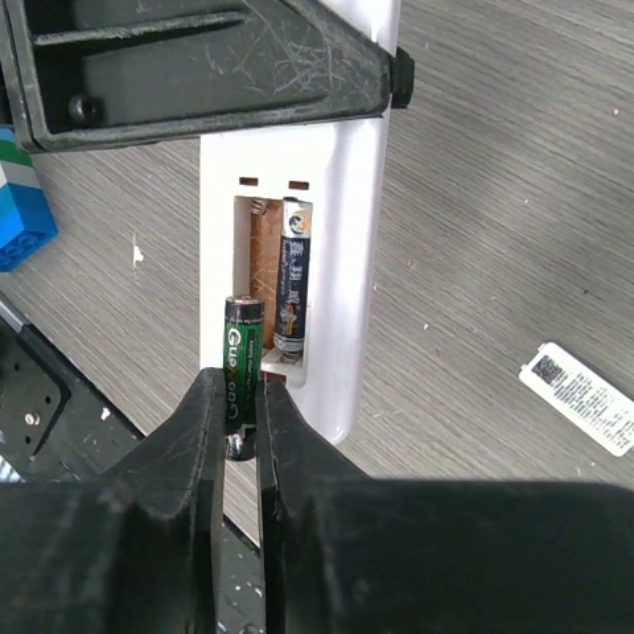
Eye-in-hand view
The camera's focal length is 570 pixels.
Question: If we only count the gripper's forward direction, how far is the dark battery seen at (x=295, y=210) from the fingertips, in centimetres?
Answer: 3.0 centimetres

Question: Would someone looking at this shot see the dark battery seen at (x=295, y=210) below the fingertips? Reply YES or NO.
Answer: NO

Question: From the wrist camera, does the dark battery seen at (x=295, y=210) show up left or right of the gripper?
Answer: right

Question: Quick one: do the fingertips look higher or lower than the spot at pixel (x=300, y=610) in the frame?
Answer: higher

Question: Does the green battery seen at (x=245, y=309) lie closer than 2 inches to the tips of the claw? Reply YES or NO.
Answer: YES

